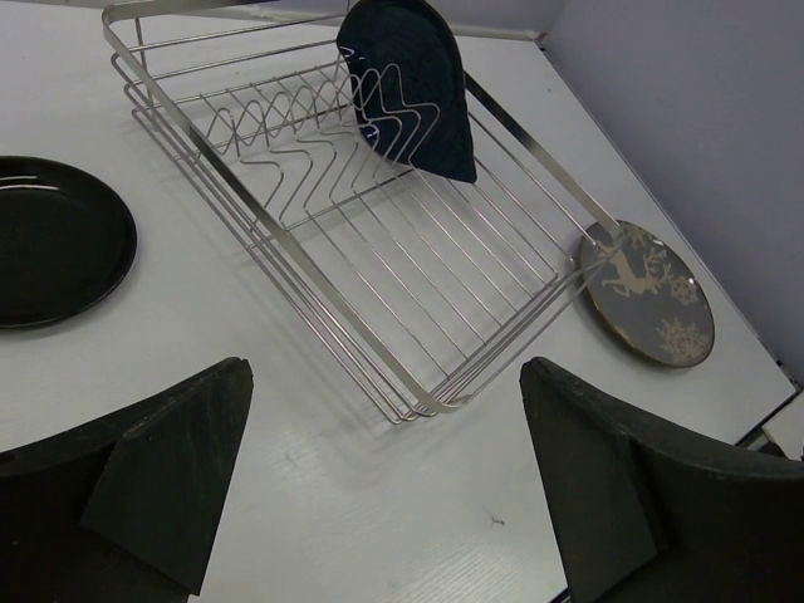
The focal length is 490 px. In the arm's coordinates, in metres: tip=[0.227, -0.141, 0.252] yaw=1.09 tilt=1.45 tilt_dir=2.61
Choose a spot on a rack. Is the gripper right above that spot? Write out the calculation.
Rack: pixel (425, 277)
Spot straight below the gripper: (266, 505)
Offset right in the picture ≈ 0.128 m
Offset up in the picture ≈ 0.229 m
Picture right, in the arm's axes = (cos(yaw), sin(yaw)) = (cos(1.09), sin(1.09)) = (0.462, 0.887)
Picture up, in the arm's axes = (-sin(yaw), cos(yaw)) = (-0.887, 0.462)
Move = offset right · picture right + offset up · picture up = 0.128 · (0.462, 0.887) + 0.229 · (-0.887, 0.462) = (-0.144, 0.219) m
Goal = tip + move = (0.227, -0.141) + (-0.144, 0.219) = (0.083, 0.078) m
Distance to move = √((-0.144)² + 0.219²) = 0.262 m
Lined up (within 0.02 m)? 0.262 ≥ 0.02, so no
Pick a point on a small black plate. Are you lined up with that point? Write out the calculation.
Small black plate: pixel (68, 231)
Spot straight below the gripper: (266, 505)
Offset right in the picture ≈ -0.181 m
Offset up in the picture ≈ 0.187 m
Picture right, in the arm's axes = (cos(yaw), sin(yaw)) = (cos(1.09), sin(1.09)) = (0.462, 0.887)
Picture up, in the arm's axes = (-sin(yaw), cos(yaw)) = (-0.887, 0.462)
Move = offset right · picture right + offset up · picture up = -0.181 · (0.462, 0.887) + 0.187 · (-0.887, 0.462) = (-0.249, -0.074) m
Goal = tip + move = (0.227, -0.141) + (-0.249, -0.074) = (-0.022, -0.215) m
Distance to move = √((-0.249)² + (-0.074)²) = 0.260 m
Lined up (within 0.02 m)? 0.260 ≥ 0.02, so no
